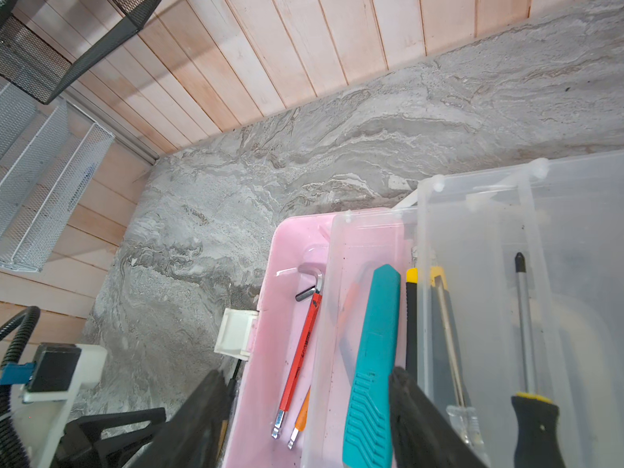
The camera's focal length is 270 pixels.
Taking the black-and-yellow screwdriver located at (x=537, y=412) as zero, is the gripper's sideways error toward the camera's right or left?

left

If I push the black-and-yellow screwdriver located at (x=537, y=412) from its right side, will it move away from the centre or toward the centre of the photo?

toward the centre

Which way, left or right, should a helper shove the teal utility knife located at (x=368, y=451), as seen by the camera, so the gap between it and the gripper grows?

right

